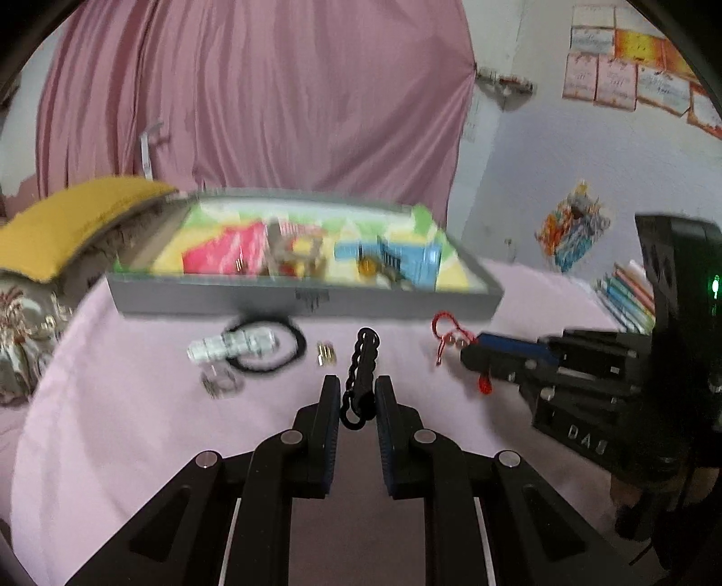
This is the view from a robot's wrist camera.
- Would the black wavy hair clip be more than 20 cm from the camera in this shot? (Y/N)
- N
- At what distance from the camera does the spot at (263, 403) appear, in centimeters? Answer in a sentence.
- In camera coordinates, the spot at (263, 403) has a depth of 14.5 cm.
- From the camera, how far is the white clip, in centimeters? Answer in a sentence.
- The white clip sits 16.1 cm from the camera.
